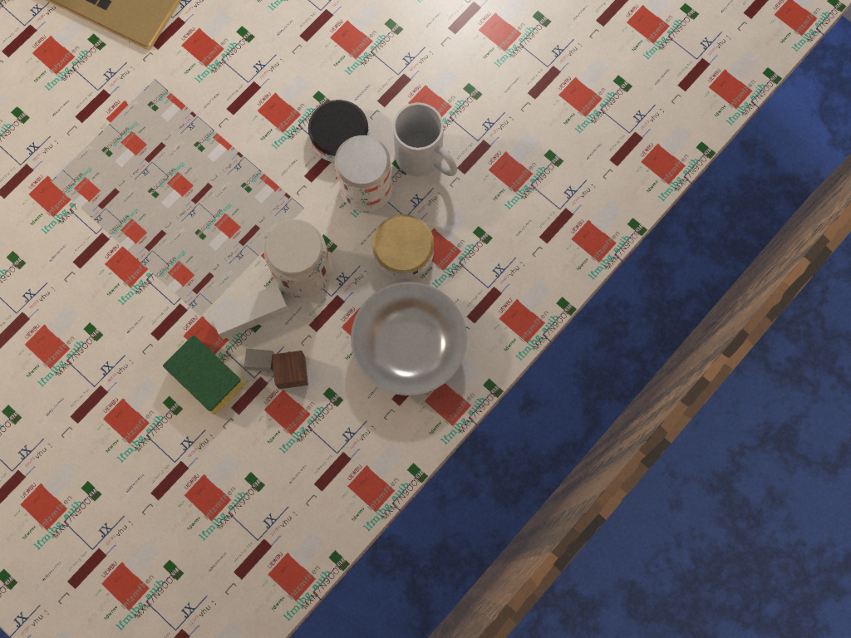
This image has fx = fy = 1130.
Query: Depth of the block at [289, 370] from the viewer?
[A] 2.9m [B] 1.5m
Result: [B] 1.5m
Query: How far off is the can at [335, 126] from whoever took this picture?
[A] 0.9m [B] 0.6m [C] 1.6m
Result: [C] 1.6m
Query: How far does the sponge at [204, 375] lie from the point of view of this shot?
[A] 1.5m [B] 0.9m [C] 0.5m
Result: [A] 1.5m
